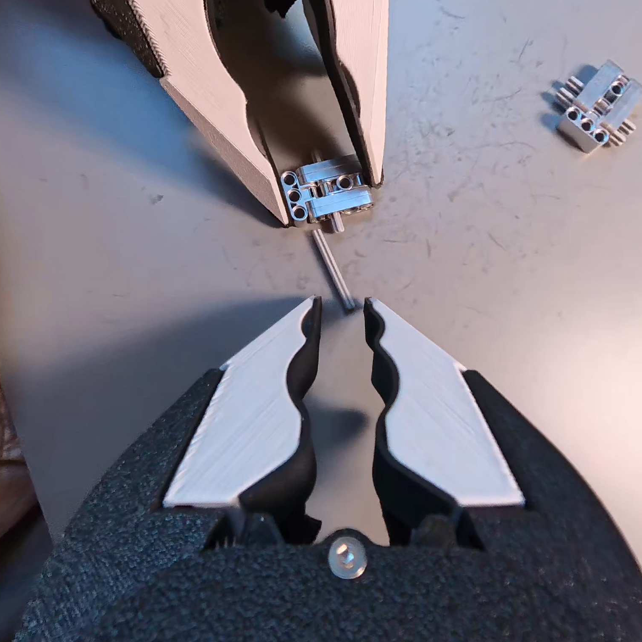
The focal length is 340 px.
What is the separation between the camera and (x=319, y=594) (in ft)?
0.15

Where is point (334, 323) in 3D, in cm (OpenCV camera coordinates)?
(0.7, 0.2, 15.7)

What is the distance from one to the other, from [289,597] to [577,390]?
161 mm

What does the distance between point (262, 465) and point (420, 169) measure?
15.2 cm

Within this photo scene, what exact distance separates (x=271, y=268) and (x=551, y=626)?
0.15 meters

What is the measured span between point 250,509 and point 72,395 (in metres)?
0.14

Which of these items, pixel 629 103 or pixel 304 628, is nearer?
pixel 304 628

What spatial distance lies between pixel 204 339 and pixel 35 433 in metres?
0.08

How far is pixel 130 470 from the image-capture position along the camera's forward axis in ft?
0.23

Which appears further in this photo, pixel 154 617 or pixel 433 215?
pixel 433 215

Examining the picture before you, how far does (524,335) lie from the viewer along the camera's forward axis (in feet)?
0.50

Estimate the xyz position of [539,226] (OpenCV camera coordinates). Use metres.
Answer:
(0.105, -0.045, 0.158)

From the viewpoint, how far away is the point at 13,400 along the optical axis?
15.9cm

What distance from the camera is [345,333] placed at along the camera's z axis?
15.6 centimetres

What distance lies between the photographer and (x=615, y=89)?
0.16 m

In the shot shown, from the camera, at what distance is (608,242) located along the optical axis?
15.6cm

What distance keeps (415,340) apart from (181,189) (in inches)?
5.15

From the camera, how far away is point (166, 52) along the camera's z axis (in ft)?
0.38

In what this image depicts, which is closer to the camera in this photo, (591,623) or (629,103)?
(591,623)

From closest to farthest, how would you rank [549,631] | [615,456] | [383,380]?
[549,631] < [383,380] < [615,456]

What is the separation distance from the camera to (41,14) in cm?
18.0

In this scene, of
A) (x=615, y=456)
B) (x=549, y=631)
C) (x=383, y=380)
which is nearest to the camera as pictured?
(x=549, y=631)

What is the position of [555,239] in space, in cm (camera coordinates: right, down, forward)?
(11.3, -3.9, 15.7)
